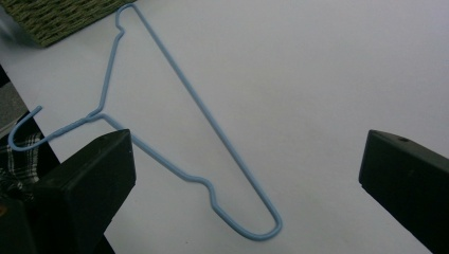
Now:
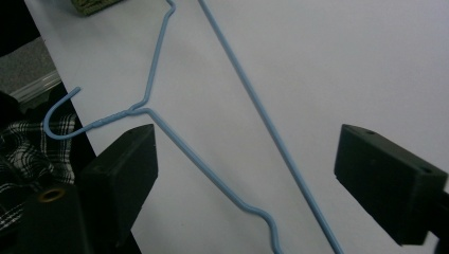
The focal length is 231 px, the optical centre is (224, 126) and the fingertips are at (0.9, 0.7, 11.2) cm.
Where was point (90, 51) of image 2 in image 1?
[50, 75]
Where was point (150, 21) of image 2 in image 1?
[103, 45]
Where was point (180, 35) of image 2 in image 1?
[129, 53]
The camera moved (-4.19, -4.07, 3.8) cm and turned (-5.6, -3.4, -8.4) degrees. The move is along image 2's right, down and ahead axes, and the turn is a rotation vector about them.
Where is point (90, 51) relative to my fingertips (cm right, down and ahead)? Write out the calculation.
Match in image 1: (50, 75)
Lens distortion: small
With the camera's turn undone = (50, 75) rotated by (5.6, 3.4, 8.4) degrees = (76, 29)
Shift in y = 29 − 51 = -22 px
Pixels from centre = 29 − 126 = -97 px
Depth = (focal length × move down − pixels from centre × move ahead) / shift = (231 × (-4.07) − (-97) × 3.8) / (-22) = (-940.17 − (-368.6)) / (-22) = -571.57 / (-22) = 26.0 cm
Right of the camera ≈ -15.2 cm
Down from the camera ≈ -8.6 cm
Offset = (right, down, depth) − fingertips = (-15.2, -8.6, 26.0) − (0.9, 0.7, 11.2) = (-16.1, -9.3, 14.8) cm
Between the fingers? no
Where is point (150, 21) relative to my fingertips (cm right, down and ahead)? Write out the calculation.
Match in image 1: (103, 45)
Lens distortion: small, but the parallax is too slight for a reliable depth
Depth by eye ≈ 28.3 cm
Right of the camera ≈ -9.0 cm
Down from the camera ≈ -13.0 cm
Offset = (right, down, depth) − fingertips = (-9.0, -13.0, 28.3) − (0.9, 0.7, 11.2) = (-9.9, -13.7, 17.1) cm
Between the fingers? no
